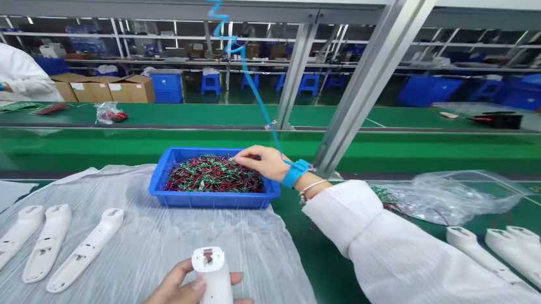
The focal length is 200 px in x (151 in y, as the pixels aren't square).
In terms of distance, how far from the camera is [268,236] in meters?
0.37

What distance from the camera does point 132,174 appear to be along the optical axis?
429mm

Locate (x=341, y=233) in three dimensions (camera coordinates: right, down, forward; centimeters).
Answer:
(8.4, 13.5, 29.3)

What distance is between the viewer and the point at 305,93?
18.120ft

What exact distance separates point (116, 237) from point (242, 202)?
237 mm

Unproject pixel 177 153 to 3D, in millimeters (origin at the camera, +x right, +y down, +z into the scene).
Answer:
(-230, 6, 469)

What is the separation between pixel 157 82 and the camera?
284.0 cm

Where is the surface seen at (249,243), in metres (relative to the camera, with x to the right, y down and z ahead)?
(-0.037, 0.204, 0.355)

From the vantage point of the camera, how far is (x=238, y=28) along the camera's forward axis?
3535mm

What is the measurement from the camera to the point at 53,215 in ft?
0.97

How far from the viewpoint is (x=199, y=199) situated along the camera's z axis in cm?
37.9

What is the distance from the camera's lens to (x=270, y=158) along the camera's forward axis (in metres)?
0.35

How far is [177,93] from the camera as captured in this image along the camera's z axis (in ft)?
10.26
